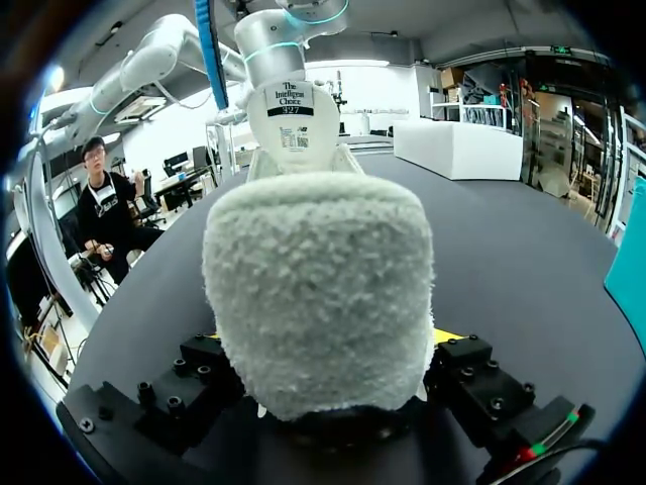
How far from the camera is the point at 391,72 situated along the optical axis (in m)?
3.360

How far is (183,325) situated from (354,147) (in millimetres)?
1290

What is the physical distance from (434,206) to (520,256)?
0.162 meters

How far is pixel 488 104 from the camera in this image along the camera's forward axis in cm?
211.6

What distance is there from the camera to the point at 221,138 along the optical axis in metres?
1.626

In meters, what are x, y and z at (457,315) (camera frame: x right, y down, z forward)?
(0.092, 0.051, 0.137)

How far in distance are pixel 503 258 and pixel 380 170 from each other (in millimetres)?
437

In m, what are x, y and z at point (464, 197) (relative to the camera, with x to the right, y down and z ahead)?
(0.241, -0.097, 0.341)

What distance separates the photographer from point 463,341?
0.072 metres

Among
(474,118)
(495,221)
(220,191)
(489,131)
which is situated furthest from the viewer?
(474,118)

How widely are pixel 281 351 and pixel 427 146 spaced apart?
0.602 metres

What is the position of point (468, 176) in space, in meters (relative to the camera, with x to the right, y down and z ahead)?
(0.328, -0.180, 0.434)

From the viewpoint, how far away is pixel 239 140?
3698mm

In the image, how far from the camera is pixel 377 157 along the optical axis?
74.9 centimetres

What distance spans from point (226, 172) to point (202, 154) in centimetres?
43.6

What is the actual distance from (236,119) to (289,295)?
6.563 feet

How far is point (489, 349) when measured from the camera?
0.061m

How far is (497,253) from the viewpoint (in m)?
0.193

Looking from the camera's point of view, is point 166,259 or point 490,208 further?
point 490,208

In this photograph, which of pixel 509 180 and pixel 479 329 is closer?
pixel 479 329

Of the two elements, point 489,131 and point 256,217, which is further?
point 489,131

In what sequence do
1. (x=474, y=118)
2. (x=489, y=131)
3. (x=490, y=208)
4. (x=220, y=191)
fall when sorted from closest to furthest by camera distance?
(x=490, y=208), (x=489, y=131), (x=220, y=191), (x=474, y=118)

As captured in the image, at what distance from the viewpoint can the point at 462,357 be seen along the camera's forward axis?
0.061 m
